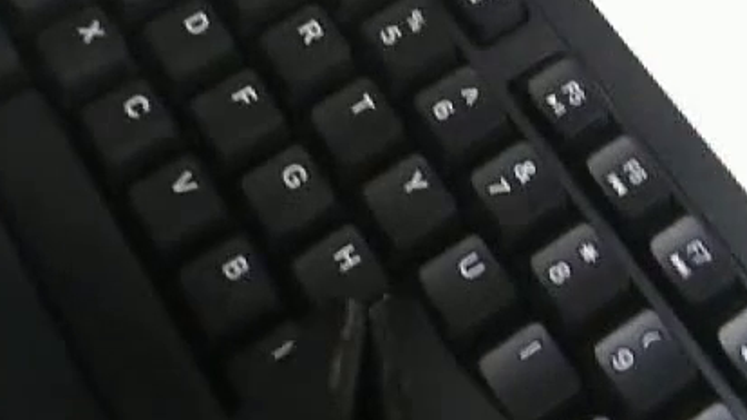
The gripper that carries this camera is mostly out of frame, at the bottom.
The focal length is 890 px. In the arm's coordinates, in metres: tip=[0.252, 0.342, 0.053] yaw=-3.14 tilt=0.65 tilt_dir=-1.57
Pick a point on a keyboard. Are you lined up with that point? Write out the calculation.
Keyboard: pixel (203, 51)
Where the gripper would land if lowered straight down: (355, 414)
Error right in the image ≈ -0.031 m
Error up in the image ≈ 0.069 m
Image right, in the arm's axes = (cos(yaw), sin(yaw)) = (cos(-3.14), sin(-3.14)) = (-1.000, -0.002)
Image up, in the arm's axes = (-sin(yaw), cos(yaw)) = (0.002, -1.000)
Move = error right × image right + error up × image up = -0.031 × (-1.000, -0.002) + 0.069 × (0.002, -1.000) = (0.031, -0.069) m
Goal = tip + move = (0.252, 0.342) + (0.031, -0.069) = (0.283, 0.273) m
Distance to move = √(0.031² + (-0.069)²) = 0.076 m
Lined up (within 0.02 m)? 0.076 ≥ 0.02, so no
